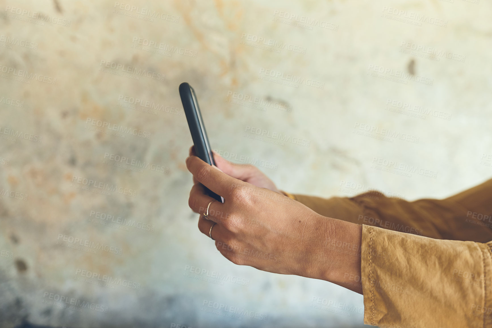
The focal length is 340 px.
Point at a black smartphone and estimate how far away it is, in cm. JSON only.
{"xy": [198, 129], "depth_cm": 35.9}
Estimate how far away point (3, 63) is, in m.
0.513
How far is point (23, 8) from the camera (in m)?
0.506
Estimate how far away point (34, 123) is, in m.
0.529
